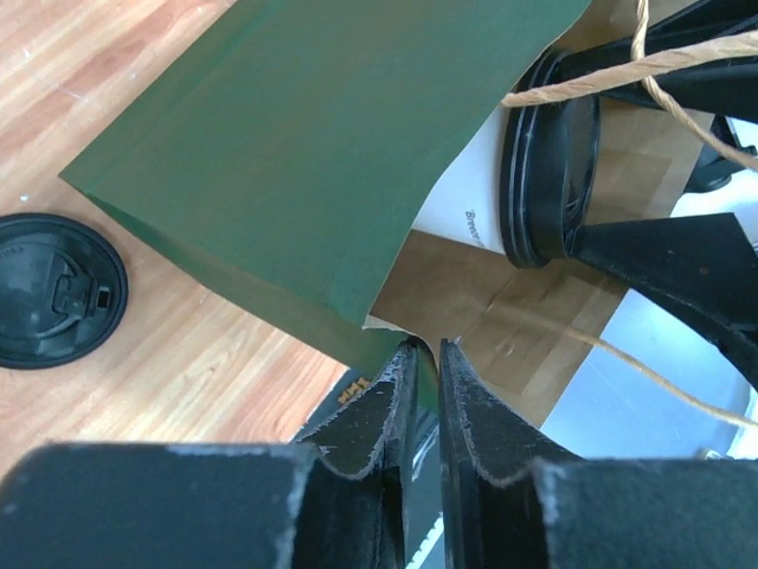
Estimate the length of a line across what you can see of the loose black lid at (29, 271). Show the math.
Real size ~ 9.2 cm
Edge pixels: (29, 213), (29, 369)
Size in the image = 369 - 213 = 156 px
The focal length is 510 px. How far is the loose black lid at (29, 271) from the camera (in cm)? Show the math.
Depth = focal length * real size / size in the image = 510 * 9.2 / 156 = 30.1 cm
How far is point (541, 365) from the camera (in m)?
0.222
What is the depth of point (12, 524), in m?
0.031
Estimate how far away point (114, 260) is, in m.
0.321
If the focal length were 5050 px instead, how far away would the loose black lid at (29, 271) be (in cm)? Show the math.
Depth = focal length * real size / size in the image = 5050 * 9.2 / 156 = 297.8 cm
